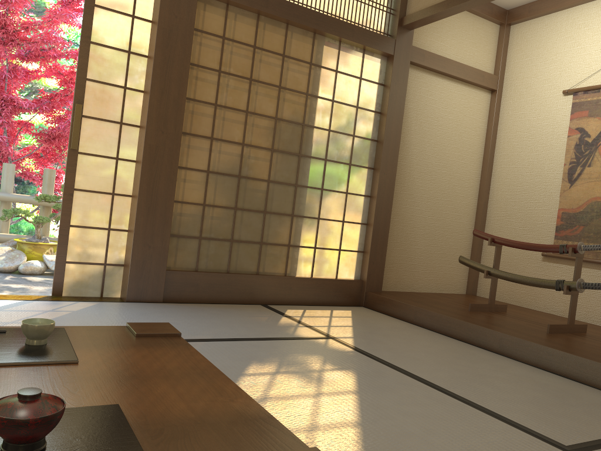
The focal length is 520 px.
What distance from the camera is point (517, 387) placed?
262 cm

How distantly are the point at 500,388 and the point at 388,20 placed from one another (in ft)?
10.9

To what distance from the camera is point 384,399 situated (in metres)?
2.20

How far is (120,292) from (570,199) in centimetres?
380

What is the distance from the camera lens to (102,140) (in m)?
3.61

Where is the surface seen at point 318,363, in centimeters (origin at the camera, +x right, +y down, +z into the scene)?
(9, 69, 263)

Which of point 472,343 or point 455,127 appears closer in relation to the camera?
point 472,343

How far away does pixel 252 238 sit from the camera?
162 inches

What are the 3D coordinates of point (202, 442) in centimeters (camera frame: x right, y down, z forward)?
(-16, 36, 85)

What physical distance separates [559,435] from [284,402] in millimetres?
1079

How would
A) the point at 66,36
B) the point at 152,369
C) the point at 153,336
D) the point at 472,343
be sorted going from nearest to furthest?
the point at 152,369 < the point at 153,336 < the point at 472,343 < the point at 66,36

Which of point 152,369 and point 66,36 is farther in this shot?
point 66,36

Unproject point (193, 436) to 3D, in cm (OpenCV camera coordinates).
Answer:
(-18, 35, 87)

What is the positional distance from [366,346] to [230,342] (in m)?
0.82

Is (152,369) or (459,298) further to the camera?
(459,298)

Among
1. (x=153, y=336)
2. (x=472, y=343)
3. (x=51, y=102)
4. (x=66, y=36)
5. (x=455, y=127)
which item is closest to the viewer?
(x=153, y=336)

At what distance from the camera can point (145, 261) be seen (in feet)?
11.9

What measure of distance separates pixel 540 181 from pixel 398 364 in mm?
2896

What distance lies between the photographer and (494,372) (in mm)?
2859

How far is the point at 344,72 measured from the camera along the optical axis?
4430mm

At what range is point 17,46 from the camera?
218 inches

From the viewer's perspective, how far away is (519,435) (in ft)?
6.48

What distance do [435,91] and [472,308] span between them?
2.07 meters
